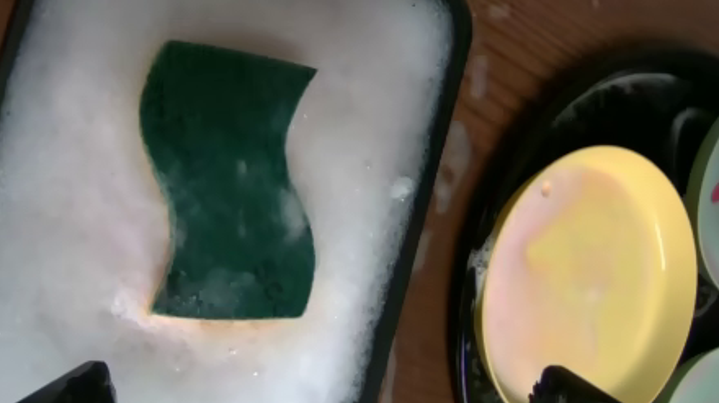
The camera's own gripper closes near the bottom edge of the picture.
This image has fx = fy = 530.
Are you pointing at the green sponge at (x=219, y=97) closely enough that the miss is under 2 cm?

no

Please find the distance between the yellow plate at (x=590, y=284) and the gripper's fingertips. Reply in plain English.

The yellow plate sits 30.6 cm from the gripper's fingertips.

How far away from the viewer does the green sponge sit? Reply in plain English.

The camera depth at the green sponge is 22.0 cm.

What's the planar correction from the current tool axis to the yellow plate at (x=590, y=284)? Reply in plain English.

In the end effector's frame, pointing the fingers straight at the yellow plate at (x=590, y=284) calls for a shift of 17.4 cm to the right and 12.6 cm down.

